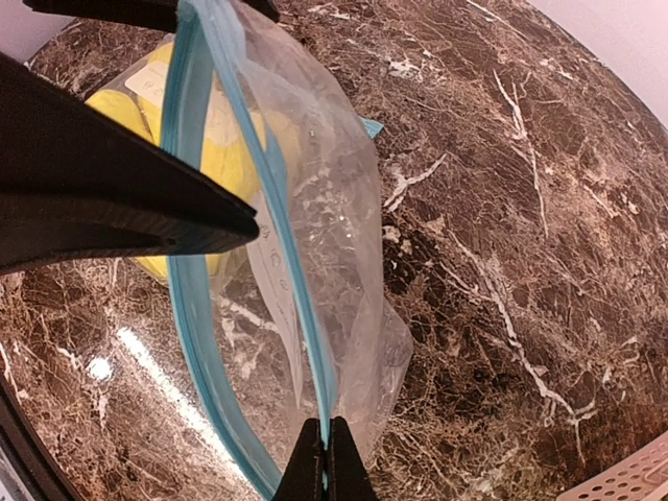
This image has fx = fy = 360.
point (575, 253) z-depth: 24.7 cm
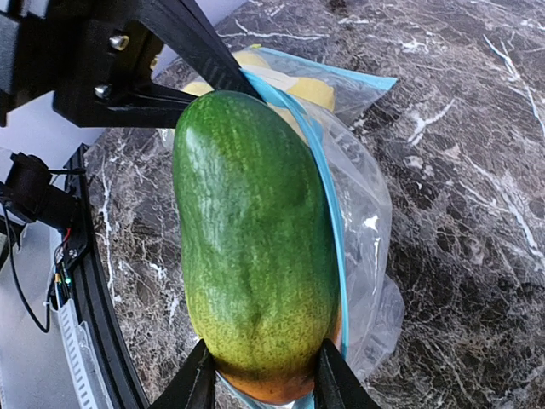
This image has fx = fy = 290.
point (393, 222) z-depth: 20.6 cm
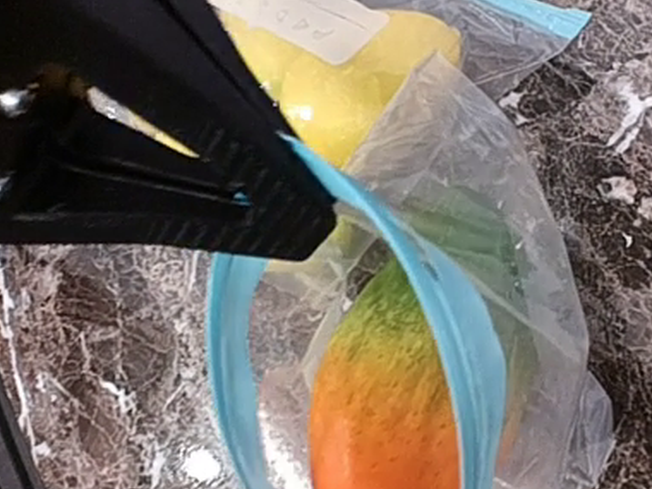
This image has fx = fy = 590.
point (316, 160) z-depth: 10.5 cm
